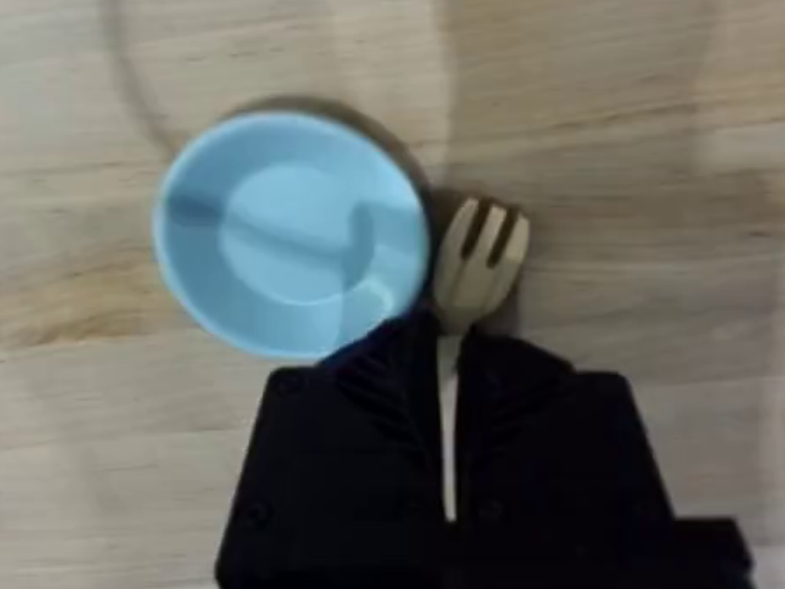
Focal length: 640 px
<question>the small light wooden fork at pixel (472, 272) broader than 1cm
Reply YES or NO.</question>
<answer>YES.</answer>
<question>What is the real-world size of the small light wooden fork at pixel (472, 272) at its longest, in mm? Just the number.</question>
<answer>44</answer>
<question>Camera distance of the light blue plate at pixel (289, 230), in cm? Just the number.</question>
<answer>19.1</answer>
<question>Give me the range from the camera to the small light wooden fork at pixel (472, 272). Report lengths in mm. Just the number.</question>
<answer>201</answer>
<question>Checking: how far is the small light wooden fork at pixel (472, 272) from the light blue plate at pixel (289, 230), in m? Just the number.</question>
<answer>0.057</answer>
